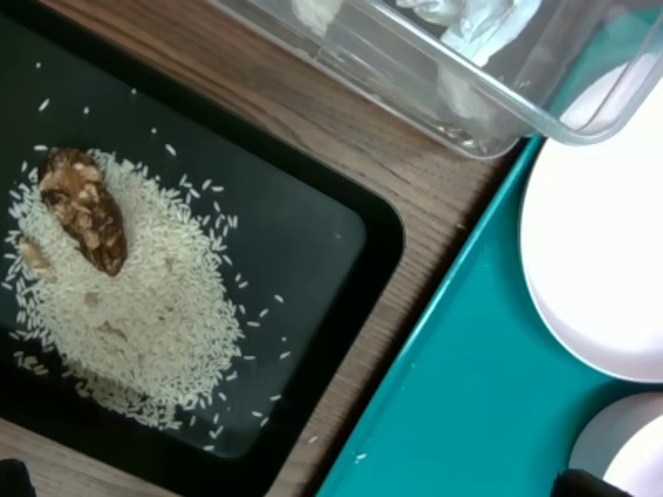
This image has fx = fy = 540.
[INFO] range to the small brown food scrap at (80, 201): 263 mm
[INFO] the small brown food scrap at (80, 201) width across: 26 mm
[INFO] the small brown food scrap at (80, 201) max extent: 70 mm
